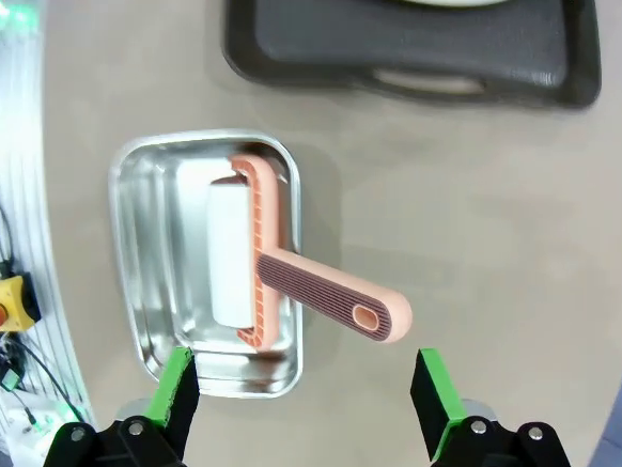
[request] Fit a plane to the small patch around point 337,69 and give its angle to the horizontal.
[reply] 47°
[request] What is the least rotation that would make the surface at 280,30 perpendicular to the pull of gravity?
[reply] 1°
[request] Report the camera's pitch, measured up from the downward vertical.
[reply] 12°
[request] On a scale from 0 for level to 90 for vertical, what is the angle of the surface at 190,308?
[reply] 5°
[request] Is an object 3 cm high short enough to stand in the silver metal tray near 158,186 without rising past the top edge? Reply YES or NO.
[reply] YES
